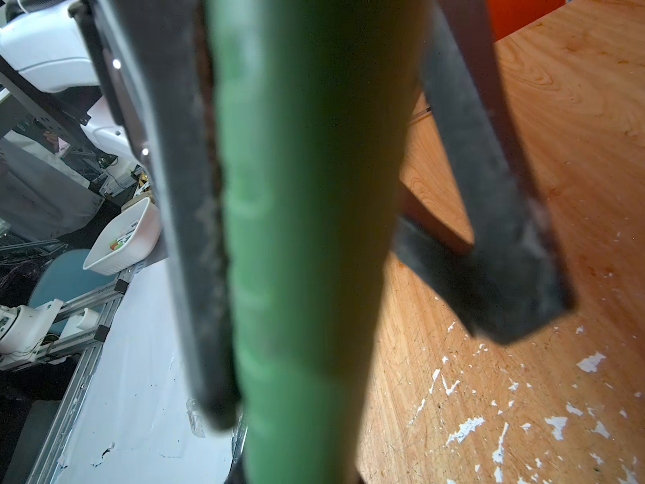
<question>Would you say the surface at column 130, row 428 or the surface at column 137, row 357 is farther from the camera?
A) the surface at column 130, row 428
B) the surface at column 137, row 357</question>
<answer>B)</answer>
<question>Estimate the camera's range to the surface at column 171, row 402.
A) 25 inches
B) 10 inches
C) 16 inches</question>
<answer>C)</answer>
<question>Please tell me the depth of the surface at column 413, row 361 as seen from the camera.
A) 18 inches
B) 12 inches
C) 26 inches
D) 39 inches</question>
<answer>B)</answer>
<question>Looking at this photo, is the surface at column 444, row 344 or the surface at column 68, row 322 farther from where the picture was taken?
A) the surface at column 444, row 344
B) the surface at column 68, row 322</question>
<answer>B)</answer>
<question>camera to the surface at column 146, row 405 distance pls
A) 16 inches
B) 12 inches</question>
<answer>A)</answer>
